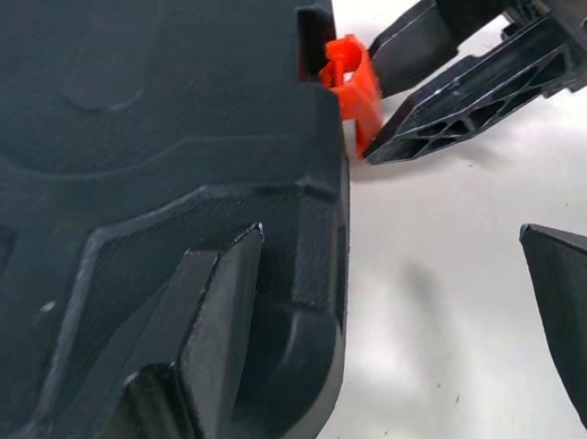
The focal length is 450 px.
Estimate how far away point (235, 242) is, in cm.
8.8
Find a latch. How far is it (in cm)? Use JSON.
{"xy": [347, 91], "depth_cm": 15.1}
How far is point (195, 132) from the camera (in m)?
0.121
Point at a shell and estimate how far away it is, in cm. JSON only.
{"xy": [152, 111], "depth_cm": 12.4}
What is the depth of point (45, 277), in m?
0.096
